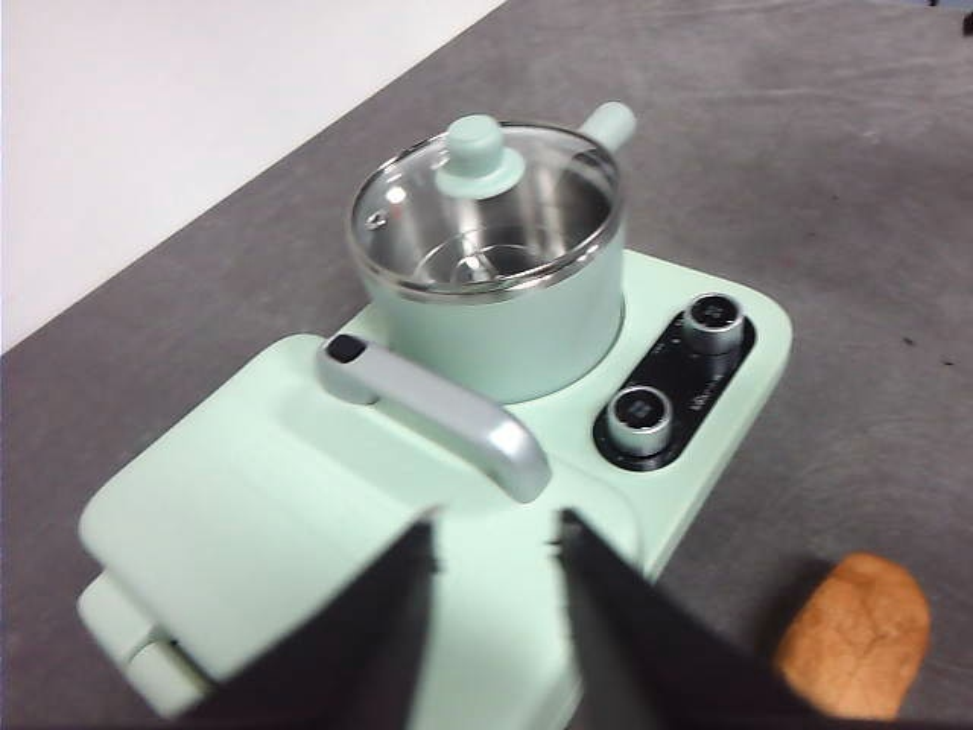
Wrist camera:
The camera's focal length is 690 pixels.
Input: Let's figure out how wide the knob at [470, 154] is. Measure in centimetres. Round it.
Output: about 4 cm
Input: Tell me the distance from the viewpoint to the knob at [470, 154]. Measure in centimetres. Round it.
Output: about 36 cm
